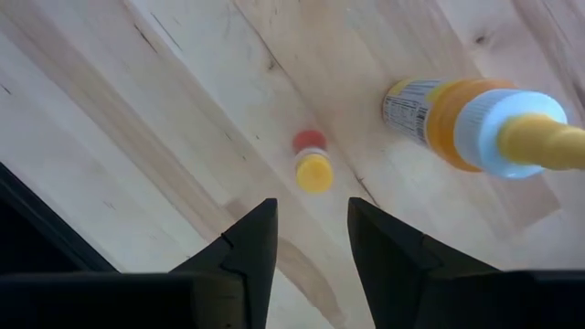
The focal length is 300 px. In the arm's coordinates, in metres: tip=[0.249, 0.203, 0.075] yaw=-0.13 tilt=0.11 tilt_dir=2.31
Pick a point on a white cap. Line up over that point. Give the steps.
White cap: at (500, 104)
Going straight down, the gripper lands at: (320, 192)
Gap right in the picture ≈ 0.052 m
Gap up in the picture ≈ 0.041 m
Picture right, in the arm's axes = (cos(yaw), sin(yaw)) = (cos(-0.13), sin(-0.13)) = (0.992, -0.130)
Picture up, in the arm's axes = (-sin(yaw), cos(yaw)) = (0.130, 0.992)
Move = gap right * picture right + gap up * picture up = 0.052 * (0.992, -0.130) + 0.041 * (0.130, 0.992) = (0.057, 0.034) m
Target = tip + move = (0.249, 0.203) + (0.057, 0.034) = (0.306, 0.237) m
Distance to move = sqrt(0.057^2 + 0.034^2) = 0.066 m
Lined up before moving (within 0.02 m)? 0.066 >= 0.02, so no
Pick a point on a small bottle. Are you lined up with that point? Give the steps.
Small bottle: at (317, 164)
Going straight down, the gripper lands at: (320, 192)
Gap right in the picture ≈ -0.002 m
Gap up in the picture ≈ 0.012 m
Picture right, in the arm's axes = (cos(yaw), sin(yaw)) = (cos(-0.13), sin(-0.13)) = (0.992, -0.130)
Picture up, in the arm's axes = (-sin(yaw), cos(yaw)) = (0.130, 0.992)
Move = gap right * picture right + gap up * picture up = -0.002 * (0.992, -0.130) + 0.012 * (0.130, 0.992) = (0.000, 0.012) m
Target = tip + move = (0.249, 0.203) + (0.000, 0.012) = (0.249, 0.215) m
Distance to move = sqrt(0.000^2 + 0.012^2) = 0.012 m
Lined up (within 0.02 m)? 0.012 < 0.02, so yes
